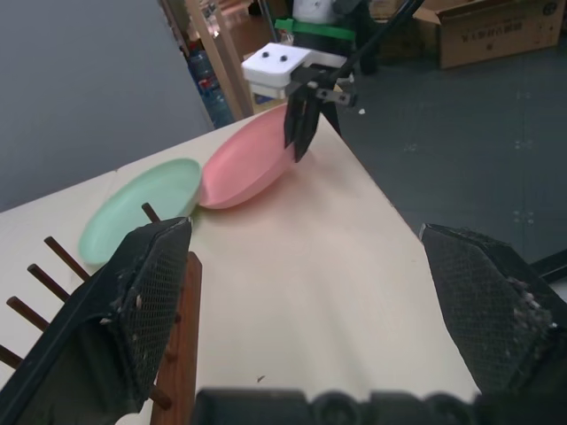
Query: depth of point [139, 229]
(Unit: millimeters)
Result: About 86 millimeters
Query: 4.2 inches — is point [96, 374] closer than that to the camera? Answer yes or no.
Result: Yes
